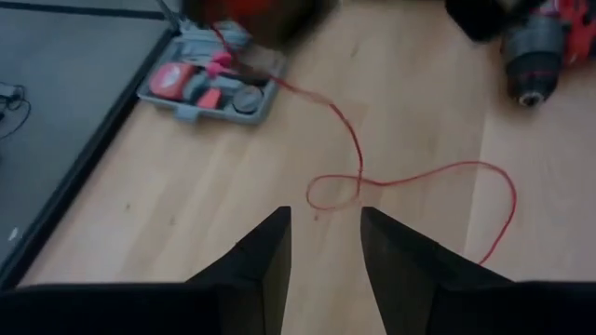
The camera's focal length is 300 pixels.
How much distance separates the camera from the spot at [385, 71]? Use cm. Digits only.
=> 39
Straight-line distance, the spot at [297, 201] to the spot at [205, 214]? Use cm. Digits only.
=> 11
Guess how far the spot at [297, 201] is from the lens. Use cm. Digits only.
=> 34
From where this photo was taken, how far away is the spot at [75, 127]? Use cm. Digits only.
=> 164
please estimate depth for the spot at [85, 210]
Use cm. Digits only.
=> 40
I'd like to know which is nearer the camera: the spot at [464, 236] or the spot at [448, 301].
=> spot at [448, 301]
